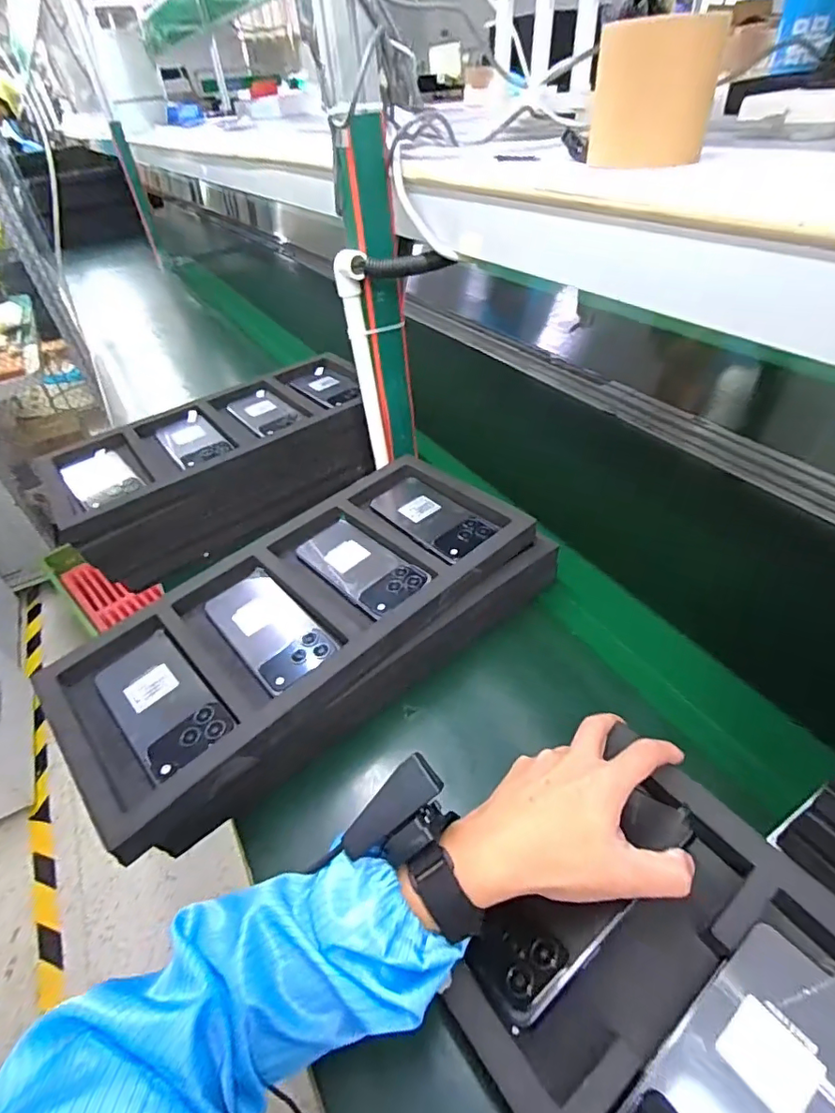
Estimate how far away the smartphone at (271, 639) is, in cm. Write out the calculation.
Edge pixels: (235, 584), (309, 673)
Real size across the view ≈ 11.0 cm
Size in pixels = √((309 - 235)² + (673 - 584)²) = 116 px
Focal length ≈ 520 px
Distance from the camera = focal length × real size / size in pixels = 520 × 11.0 / 116 = 49.3 cm
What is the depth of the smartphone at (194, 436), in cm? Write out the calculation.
Edge pixels: (169, 456), (215, 428)
Real size across the view ≈ 7.3 cm
Size in pixels = √((215 - 169)² + (456 - 428)²) = 54 px
Distance from the camera = focal length × real size / size in pixels = 520 × 7.3 / 54 = 70.3 cm
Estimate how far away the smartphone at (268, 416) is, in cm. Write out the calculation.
Edge pixels: (226, 406), (301, 418)
Real size across the view ≈ 10.9 cm
Size in pixels = √((301 - 226)² + (418 - 406)²) = 76 px
Distance from the camera = focal length × real size / size in pixels = 520 × 10.9 / 76 = 74.6 cm
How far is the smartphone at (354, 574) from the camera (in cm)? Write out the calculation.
Edge pixels: (318, 532), (406, 601)
Real size across the view ≈ 11.7 cm
Size in pixels = √((406 - 318)² + (601 - 532)²) = 112 px
Distance from the camera = focal length × real size / size in pixels = 520 × 11.7 / 112 = 54.3 cm
